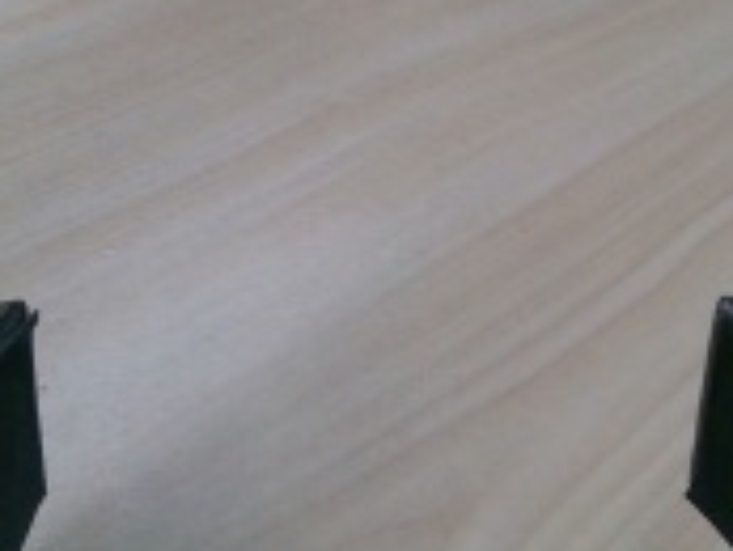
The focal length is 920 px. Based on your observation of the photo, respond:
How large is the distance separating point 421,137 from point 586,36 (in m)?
0.058

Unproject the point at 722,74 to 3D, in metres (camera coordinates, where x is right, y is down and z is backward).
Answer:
(0.084, -0.048, -0.229)

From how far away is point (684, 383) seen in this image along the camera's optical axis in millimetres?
178

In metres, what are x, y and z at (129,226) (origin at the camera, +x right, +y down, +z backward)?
(-0.042, -0.008, -0.158)

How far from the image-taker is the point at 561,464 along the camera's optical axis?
16.1 cm

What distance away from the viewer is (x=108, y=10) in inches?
7.13

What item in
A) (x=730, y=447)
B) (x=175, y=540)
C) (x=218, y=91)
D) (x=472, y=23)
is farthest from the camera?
(x=472, y=23)

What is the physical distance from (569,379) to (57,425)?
0.090m

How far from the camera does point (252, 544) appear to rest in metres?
0.137

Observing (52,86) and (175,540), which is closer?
(175,540)

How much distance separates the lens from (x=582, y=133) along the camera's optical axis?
0.204m

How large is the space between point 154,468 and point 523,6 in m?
0.141

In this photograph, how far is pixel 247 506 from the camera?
0.140 m

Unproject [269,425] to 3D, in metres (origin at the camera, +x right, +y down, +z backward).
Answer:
(-0.016, 0.024, -0.147)

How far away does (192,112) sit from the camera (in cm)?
17.5

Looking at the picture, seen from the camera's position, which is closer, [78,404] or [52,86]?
[78,404]

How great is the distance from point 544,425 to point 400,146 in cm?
6.2

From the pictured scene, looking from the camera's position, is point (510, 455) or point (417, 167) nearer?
point (510, 455)

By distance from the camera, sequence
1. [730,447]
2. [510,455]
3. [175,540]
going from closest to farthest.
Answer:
[730,447] < [175,540] < [510,455]

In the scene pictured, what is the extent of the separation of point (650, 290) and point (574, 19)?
73 mm

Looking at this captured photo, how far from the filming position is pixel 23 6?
17.5 cm

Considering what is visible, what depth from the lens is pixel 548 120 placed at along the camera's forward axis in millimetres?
203

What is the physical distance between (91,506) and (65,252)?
0.144ft
